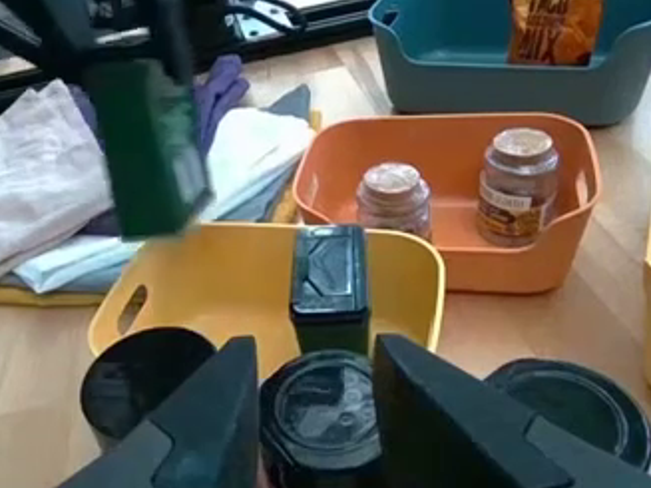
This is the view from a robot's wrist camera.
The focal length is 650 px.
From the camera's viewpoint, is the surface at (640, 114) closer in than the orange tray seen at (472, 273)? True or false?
false
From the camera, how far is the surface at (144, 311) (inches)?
13.0 in
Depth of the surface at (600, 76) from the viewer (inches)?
18.1 in
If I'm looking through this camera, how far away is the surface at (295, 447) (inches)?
6.9 in
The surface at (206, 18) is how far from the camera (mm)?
643 mm
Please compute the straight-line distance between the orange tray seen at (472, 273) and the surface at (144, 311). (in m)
0.173 m
